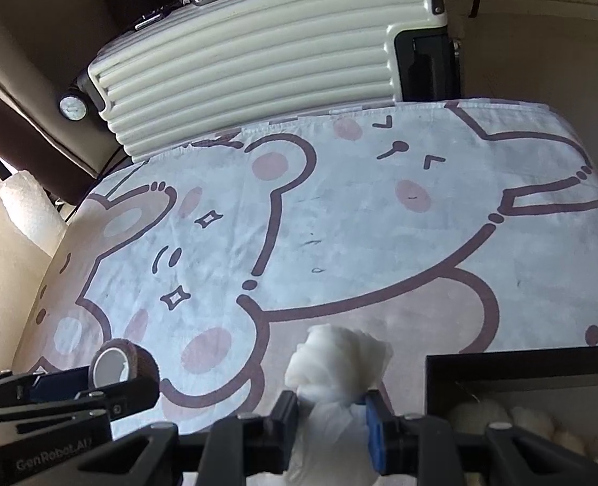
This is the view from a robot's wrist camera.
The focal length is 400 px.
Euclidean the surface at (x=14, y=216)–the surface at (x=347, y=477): 60.2cm
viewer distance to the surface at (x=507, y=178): 35.2cm
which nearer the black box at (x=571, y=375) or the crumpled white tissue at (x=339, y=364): the crumpled white tissue
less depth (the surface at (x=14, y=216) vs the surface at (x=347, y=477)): the surface at (x=347, y=477)
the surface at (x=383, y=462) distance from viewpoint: 8.6cm
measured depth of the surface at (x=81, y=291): 45.4cm
